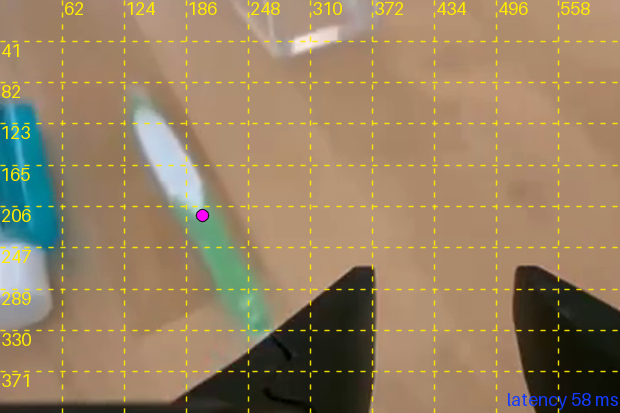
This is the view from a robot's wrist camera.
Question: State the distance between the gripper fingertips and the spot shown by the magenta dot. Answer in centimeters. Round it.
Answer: around 13 cm

